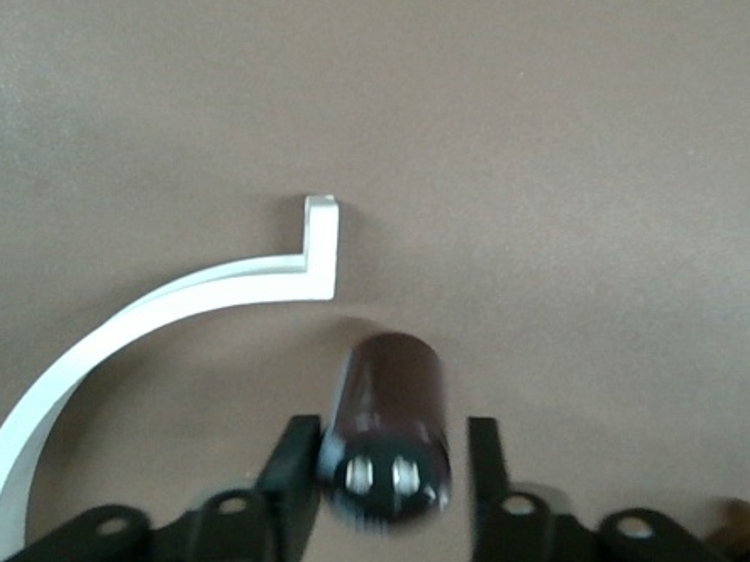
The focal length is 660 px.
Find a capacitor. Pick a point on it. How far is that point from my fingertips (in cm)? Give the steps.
Where the fingertips would meet: at (392, 478), depth ≈ 16.4 cm
Capacitor: at (385, 468), depth ≈ 13.0 cm
Forward = object depth − fingertip depth = 13.0 − 16.4 = -3.4 cm
Right of the fingertips ≈ 0.1 cm
Down from the fingertips ≈ -1.5 cm
Distance = √(forward² + right² + down²) = √((-3.4)² + 0.1² + (-1.5)²) = 3.7 cm
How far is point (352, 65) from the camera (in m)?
0.193
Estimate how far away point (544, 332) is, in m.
0.208
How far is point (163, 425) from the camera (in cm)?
18.4
